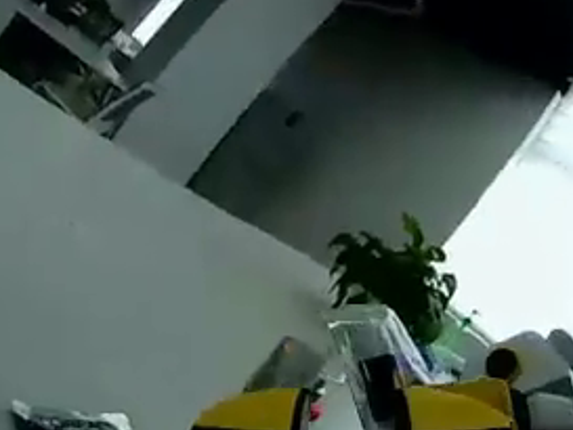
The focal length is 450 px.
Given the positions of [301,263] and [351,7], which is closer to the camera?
[301,263]

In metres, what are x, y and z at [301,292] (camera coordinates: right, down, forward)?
(0.039, 0.222, 1.264)

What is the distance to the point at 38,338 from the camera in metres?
0.374

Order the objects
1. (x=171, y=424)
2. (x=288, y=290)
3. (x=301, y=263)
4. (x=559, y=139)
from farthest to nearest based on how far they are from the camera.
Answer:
(x=559, y=139) > (x=301, y=263) > (x=288, y=290) > (x=171, y=424)

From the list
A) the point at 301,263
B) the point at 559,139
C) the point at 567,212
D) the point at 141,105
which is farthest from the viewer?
the point at 141,105

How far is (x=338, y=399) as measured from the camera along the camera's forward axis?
743 mm

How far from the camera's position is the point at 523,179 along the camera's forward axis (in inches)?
98.18

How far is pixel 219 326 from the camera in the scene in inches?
27.87

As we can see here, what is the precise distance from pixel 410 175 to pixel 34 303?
279.1cm

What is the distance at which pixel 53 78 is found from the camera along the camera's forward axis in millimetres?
3012

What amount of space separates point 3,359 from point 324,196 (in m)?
3.021

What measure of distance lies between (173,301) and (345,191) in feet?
8.559

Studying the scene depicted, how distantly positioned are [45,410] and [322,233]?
2890 millimetres

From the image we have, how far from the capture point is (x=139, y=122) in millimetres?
2882

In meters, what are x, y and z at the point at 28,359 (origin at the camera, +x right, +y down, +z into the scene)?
(-0.237, 0.131, 0.338)

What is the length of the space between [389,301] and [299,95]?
3030 millimetres

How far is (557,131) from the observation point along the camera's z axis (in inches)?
96.45

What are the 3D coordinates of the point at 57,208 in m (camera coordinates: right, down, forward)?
(-0.358, -0.005, 0.627)

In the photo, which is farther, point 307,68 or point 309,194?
point 307,68

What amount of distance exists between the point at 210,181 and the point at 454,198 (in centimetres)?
220.4

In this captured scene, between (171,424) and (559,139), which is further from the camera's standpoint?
(559,139)

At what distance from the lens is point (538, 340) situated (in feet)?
0.815

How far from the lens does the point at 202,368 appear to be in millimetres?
553
